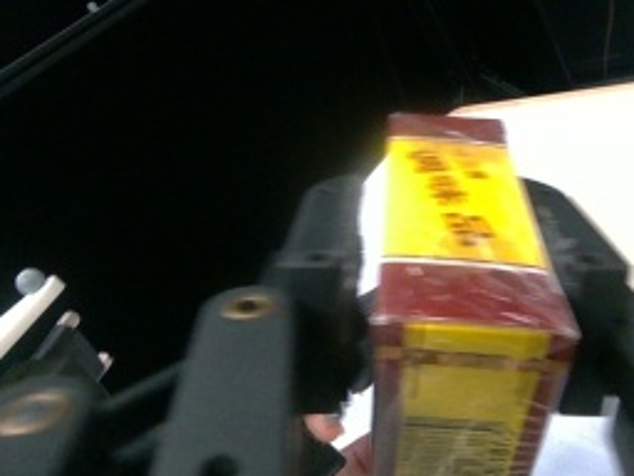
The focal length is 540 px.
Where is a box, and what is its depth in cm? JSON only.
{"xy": [466, 397], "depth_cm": 7.0}
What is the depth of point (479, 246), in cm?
7.5
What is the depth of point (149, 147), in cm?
111.7
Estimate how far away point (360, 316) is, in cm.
7.7
